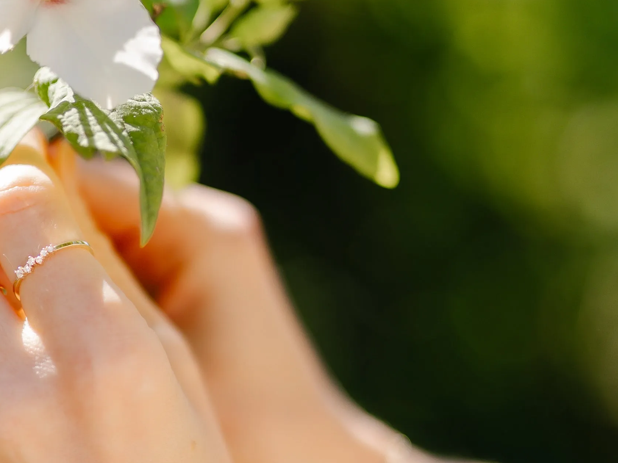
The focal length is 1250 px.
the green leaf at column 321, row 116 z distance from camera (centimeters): 27.9
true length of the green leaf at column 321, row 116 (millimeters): 52
